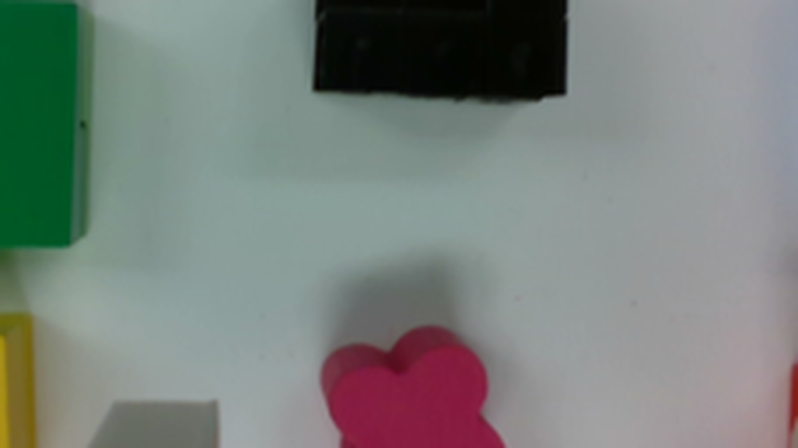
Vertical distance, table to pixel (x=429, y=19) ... 0.035 m
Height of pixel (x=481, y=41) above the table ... 0.035 m
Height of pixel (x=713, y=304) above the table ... 0.000 m
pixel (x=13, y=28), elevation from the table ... 0.027 m
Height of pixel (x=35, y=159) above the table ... 0.028 m
